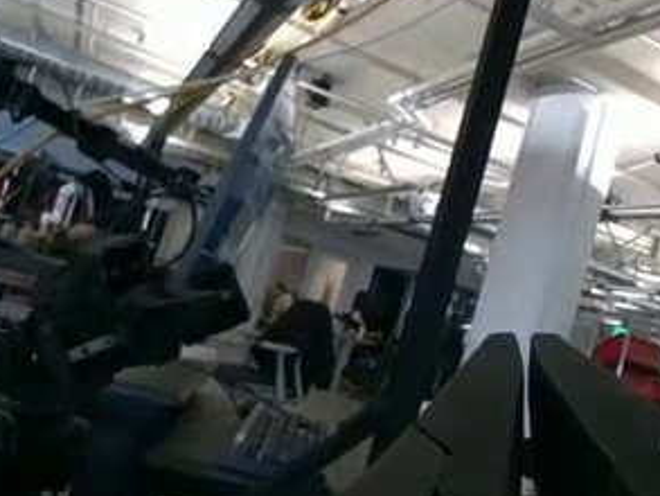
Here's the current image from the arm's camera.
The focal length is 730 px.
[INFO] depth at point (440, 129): 5.2 m
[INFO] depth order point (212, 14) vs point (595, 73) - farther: point (212, 14)
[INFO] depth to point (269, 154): 1.3 m
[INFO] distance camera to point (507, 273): 4.3 m
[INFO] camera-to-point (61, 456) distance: 0.8 m
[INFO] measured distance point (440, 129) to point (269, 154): 4.0 m
